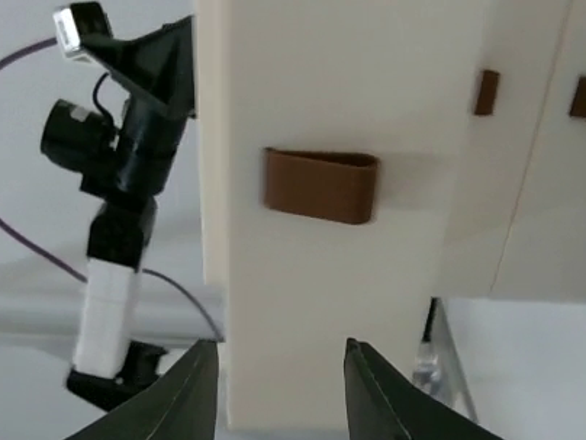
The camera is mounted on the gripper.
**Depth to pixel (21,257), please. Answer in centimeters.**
101.9 cm

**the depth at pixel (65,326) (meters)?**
1.080 m

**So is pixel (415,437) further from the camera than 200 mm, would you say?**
no

